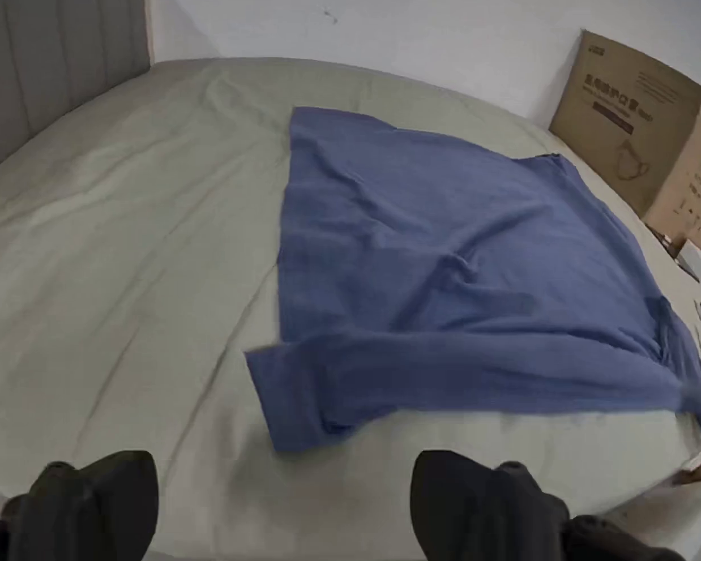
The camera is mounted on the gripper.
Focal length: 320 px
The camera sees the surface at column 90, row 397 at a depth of 4.8 in.
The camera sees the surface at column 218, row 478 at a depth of 4.7 in.
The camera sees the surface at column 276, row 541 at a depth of 4.2 in.
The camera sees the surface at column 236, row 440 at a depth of 5.3 in.
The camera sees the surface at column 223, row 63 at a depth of 30.2 in.
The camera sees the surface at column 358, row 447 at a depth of 5.8 in.
